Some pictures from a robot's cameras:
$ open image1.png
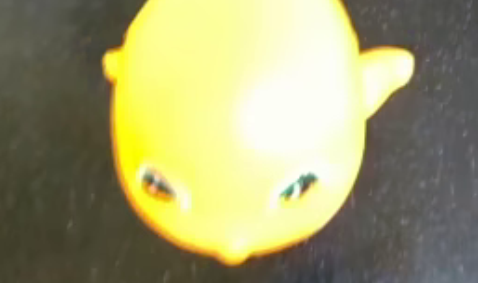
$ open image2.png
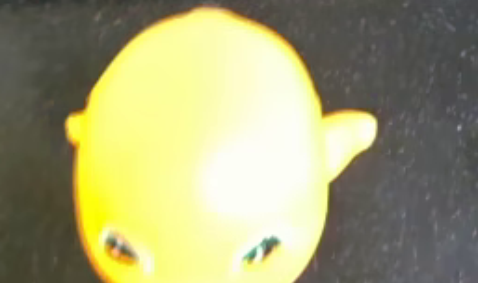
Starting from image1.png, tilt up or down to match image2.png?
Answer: Up.
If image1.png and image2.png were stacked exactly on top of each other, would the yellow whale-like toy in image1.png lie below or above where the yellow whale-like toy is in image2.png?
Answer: Above.
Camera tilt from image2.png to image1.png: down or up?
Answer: Down.
